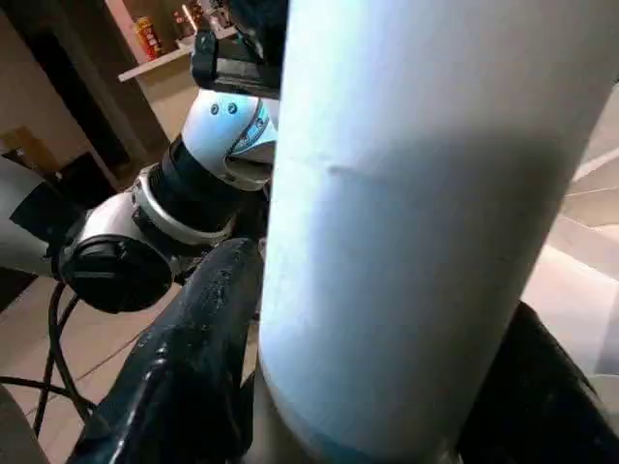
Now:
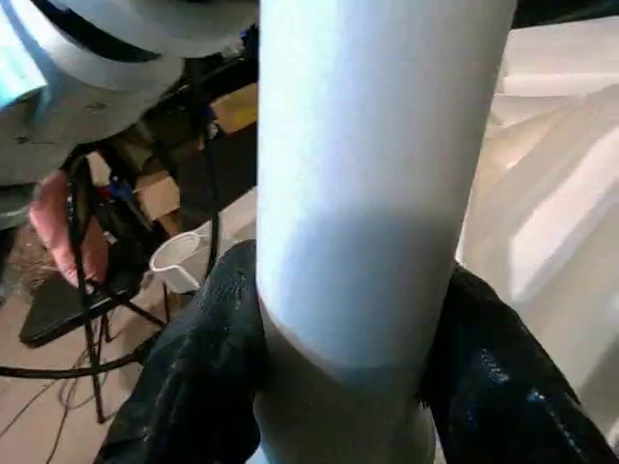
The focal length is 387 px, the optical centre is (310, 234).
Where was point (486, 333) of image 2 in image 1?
on the gripper
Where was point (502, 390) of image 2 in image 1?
on the gripper
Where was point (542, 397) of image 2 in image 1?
on the gripper
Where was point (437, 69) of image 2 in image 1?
out of view
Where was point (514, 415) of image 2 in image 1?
on the gripper
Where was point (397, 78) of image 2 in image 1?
out of view
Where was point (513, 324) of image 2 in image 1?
on the gripper
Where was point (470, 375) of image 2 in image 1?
on the gripper
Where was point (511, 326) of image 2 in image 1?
on the gripper
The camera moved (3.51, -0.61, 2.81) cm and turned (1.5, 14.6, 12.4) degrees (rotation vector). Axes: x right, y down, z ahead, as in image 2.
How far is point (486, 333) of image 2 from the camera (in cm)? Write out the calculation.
Same point in image 1: it moves with the camera, so can't triangulate
Estimated depth ~ 7.0 cm
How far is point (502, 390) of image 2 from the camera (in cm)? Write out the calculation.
Same point in image 1: it moves with the camera, so can't triangulate
Estimated depth ~ 6.2 cm
